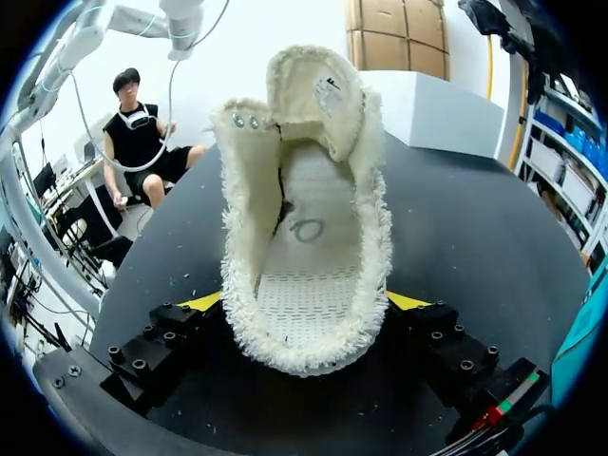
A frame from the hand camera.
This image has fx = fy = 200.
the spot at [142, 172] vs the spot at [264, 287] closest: The spot at [264, 287]
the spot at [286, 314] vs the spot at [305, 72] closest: The spot at [286, 314]
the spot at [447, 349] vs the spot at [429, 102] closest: The spot at [447, 349]
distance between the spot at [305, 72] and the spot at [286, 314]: 159 millimetres
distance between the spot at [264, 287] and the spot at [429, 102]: 368 millimetres
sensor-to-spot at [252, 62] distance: 1031 millimetres
